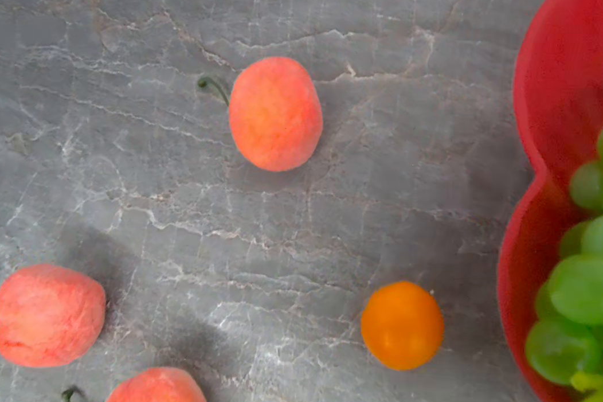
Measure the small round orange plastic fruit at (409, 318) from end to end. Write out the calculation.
Actual span: about 3.1 cm
Endpoints: (373, 355), (432, 296)
Apparent span = sqrt((432 - 373)^2 + (355 - 296)^2) = 83 px
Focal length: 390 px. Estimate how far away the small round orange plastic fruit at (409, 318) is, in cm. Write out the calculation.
Distance from the camera = focal length * actual span / apparent span = 390 * 3.1 / 83 = 14.6 cm
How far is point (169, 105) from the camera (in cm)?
19.7
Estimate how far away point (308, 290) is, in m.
0.180
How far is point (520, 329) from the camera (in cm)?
12.3
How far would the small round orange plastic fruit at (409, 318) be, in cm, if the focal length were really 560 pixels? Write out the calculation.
Distance from the camera = focal length * actual span / apparent span = 560 * 3.1 / 83 = 20.9 cm
